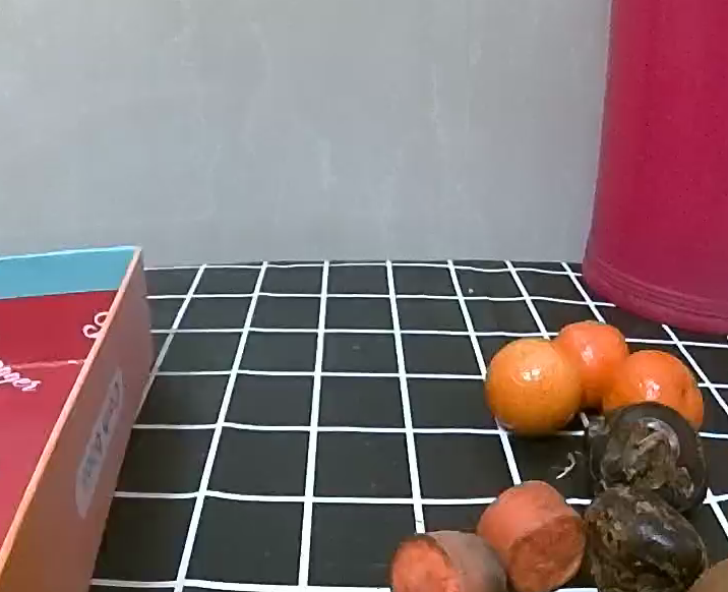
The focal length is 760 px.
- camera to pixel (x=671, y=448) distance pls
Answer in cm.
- 24.9 centimeters
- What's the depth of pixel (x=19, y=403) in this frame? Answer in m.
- 0.319 meters
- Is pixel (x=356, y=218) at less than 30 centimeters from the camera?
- no
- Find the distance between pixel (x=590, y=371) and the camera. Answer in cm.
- 30.8 centimeters
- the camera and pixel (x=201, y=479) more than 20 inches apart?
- no
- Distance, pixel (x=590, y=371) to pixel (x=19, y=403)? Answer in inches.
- 10.0 inches
